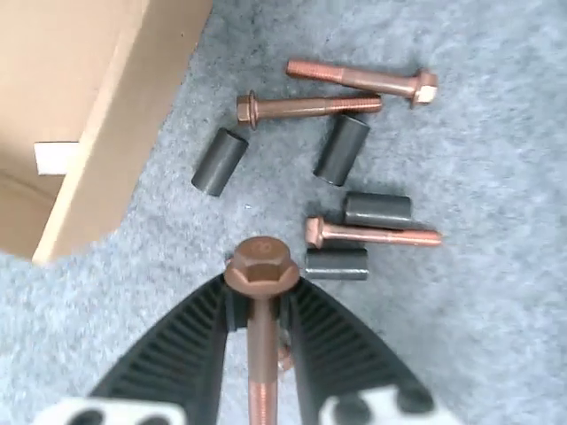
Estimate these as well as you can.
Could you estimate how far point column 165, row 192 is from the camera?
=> It's about 0.233 m away.
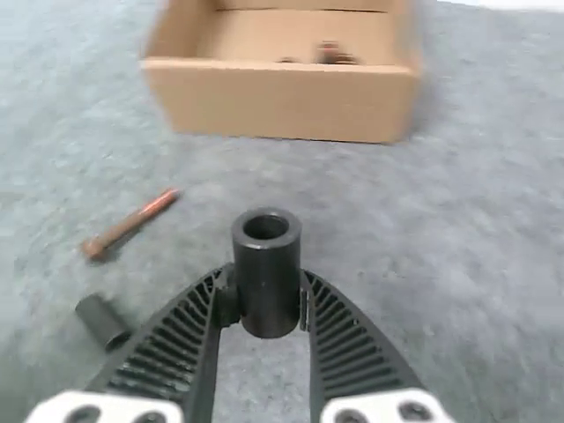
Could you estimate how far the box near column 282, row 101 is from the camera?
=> It's about 0.290 m away.
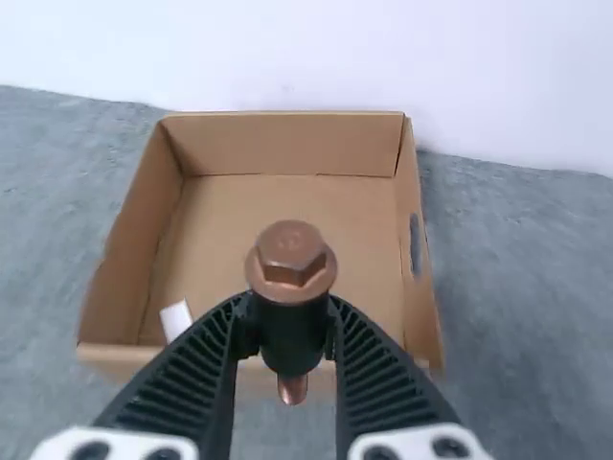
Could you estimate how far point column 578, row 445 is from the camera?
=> It's about 0.254 m away.
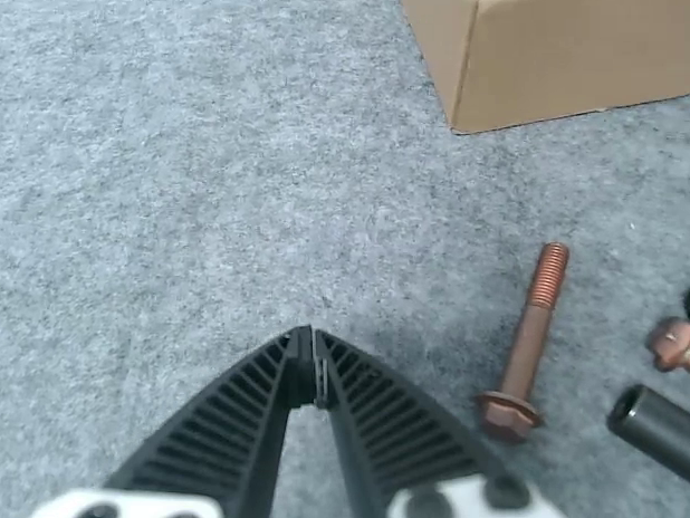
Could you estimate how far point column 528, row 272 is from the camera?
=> It's about 0.190 m away.
